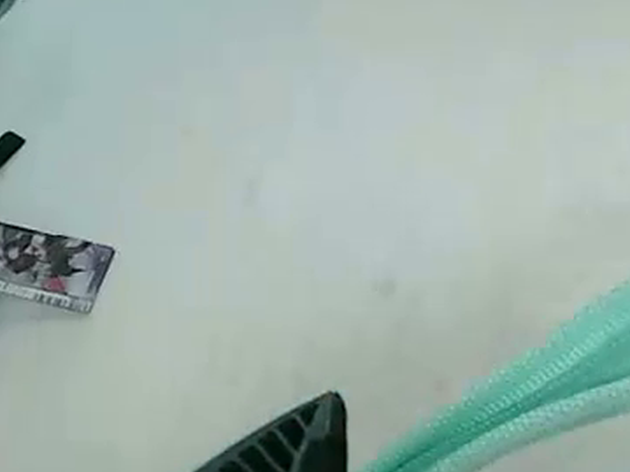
Operator: Distance of the point at (408, 32) relative to the small card near (34, 258)?
Robot: Estimated: 30.0 centimetres.
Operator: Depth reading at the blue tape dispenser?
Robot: I can't find the blue tape dispenser in this picture.
Operator: For this image, determine the depth of the point at (218, 90).
Robot: Approximately 58.8 centimetres.
